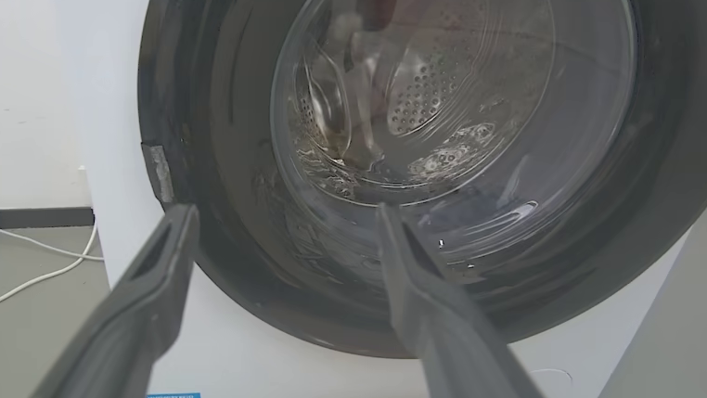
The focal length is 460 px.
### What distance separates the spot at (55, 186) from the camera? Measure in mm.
989 mm.

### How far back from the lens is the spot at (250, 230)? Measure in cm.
39.2 cm.

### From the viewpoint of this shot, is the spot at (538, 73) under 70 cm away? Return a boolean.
True

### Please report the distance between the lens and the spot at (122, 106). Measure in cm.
33.5 cm.

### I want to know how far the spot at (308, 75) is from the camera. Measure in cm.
38.4 cm.

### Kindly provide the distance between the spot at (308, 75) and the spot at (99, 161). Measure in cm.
18.9 cm.

